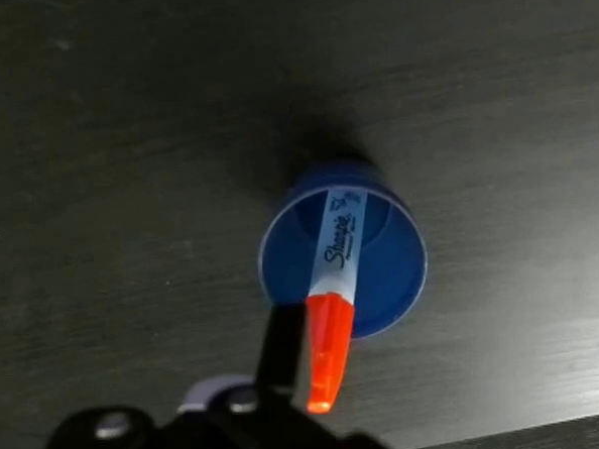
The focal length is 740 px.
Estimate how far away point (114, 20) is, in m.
0.36
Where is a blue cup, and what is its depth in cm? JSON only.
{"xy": [392, 254], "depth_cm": 37.7}
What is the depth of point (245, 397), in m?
0.12
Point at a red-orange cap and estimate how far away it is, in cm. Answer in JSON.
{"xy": [330, 310], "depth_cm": 32.4}
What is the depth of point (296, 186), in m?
0.34
